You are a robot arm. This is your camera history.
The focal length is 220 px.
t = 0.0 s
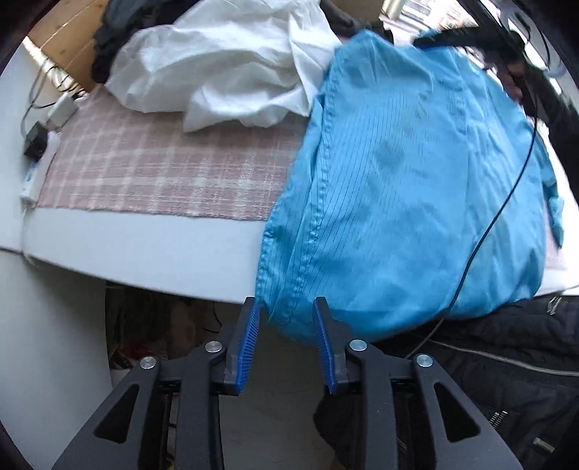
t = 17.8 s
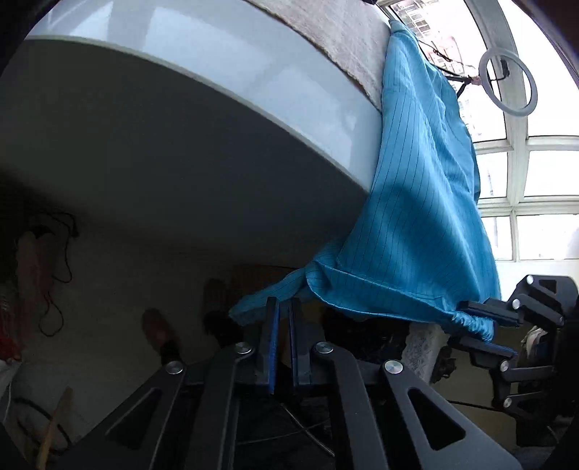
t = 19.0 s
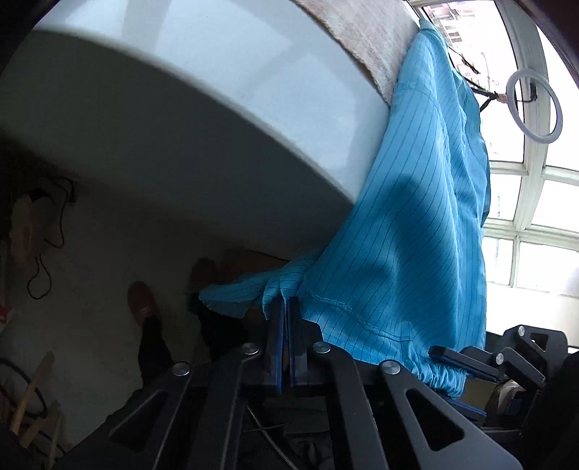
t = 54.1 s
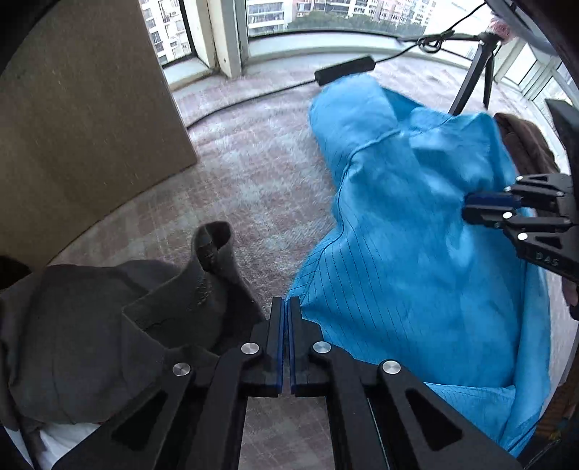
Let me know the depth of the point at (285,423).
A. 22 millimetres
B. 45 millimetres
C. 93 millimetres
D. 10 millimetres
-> C.
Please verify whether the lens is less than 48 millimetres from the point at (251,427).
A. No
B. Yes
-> A.
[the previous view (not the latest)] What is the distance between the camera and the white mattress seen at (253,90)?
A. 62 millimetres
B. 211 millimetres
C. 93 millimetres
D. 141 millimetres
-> A.
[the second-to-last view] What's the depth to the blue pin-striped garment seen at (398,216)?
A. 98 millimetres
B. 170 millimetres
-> A.
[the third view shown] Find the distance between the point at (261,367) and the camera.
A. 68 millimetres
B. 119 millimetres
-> A.
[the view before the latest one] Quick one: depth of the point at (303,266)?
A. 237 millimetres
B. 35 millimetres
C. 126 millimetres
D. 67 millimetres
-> C.
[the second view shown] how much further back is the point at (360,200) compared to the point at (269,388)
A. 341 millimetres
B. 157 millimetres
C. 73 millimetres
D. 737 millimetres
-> C.
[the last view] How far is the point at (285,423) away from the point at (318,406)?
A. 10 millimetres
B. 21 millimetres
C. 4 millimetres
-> B.
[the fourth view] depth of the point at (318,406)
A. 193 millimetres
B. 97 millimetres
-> B.
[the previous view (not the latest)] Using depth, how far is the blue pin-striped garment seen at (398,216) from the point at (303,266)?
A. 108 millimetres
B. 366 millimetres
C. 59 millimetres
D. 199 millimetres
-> C.
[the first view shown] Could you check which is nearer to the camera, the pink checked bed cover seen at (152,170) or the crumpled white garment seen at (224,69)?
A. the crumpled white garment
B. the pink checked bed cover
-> A.
